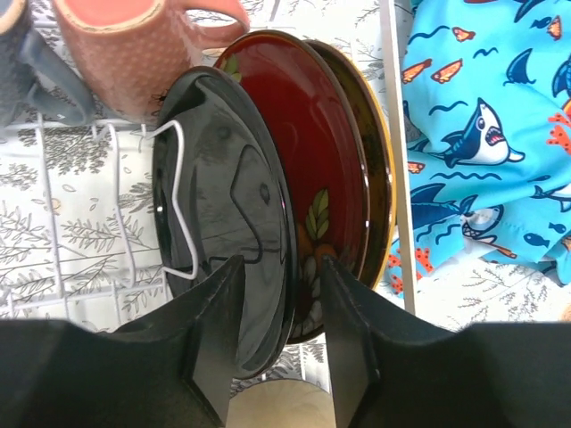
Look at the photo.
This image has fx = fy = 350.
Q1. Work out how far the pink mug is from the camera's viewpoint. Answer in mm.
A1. 147 mm from the camera.

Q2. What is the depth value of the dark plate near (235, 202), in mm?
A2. Its depth is about 152 mm.

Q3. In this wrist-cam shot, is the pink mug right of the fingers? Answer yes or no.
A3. No

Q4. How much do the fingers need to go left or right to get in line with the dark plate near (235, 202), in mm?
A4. 21 mm left, more or less.

